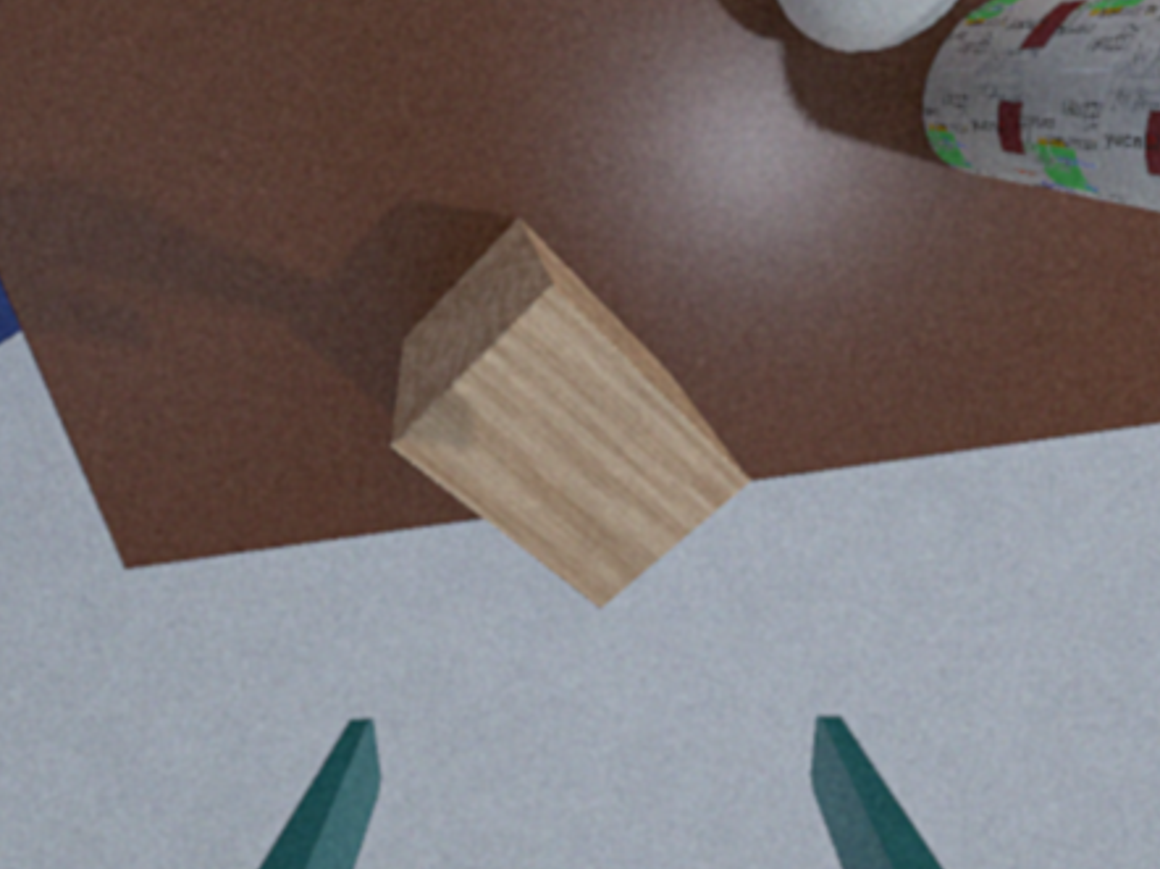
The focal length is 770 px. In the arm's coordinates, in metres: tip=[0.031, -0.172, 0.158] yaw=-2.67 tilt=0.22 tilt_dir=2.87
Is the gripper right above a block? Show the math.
Block: at (557, 421)
Spot straight below the gripper: (526, 451)
Error right in the picture ≈ 0.009 m
Error up in the picture ≈ 0.008 m
Picture right, in the arm's axes = (cos(yaw), sin(yaw)) = (cos(-2.67), sin(-2.67)) = (-0.891, -0.454)
Picture up, in the arm's axes = (-sin(yaw), cos(yaw)) = (0.454, -0.891)
Move = error right · picture right + error up · picture up = 0.009 · (-0.891, -0.454) + 0.008 · (0.454, -0.891) = (-0.004, -0.011) m
Goal = tip + move = (0.031, -0.172) + (-0.004, -0.011) = (0.027, -0.183) m
Distance to move = √((-0.004)² + (-0.011)²) = 0.012 m
Lined up (within 0.02 m)? 0.012 < 0.02, so yes
